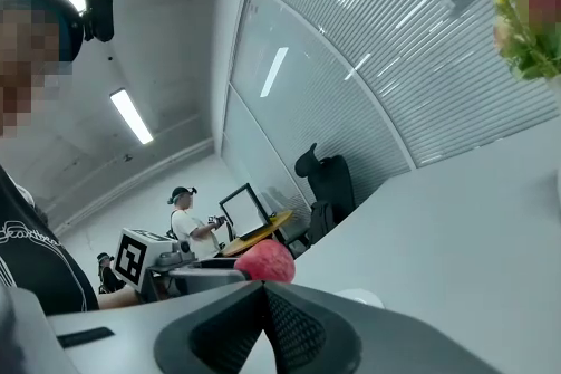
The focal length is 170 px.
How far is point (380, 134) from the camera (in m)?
0.766
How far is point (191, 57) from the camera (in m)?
2.212
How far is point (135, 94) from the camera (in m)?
2.227
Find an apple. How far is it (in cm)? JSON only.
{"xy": [267, 264], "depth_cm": 17.2}
